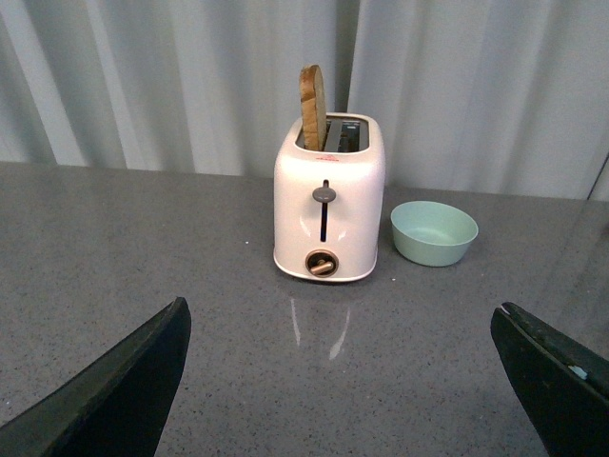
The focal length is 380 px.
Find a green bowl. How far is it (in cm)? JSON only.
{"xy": [434, 233], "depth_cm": 58.5}
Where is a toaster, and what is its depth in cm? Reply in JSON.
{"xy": [328, 206], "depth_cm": 40.4}
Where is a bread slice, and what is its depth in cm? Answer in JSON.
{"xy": [313, 94], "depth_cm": 43.1}
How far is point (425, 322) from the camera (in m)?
0.43
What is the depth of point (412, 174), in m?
0.72
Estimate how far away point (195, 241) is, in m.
0.56
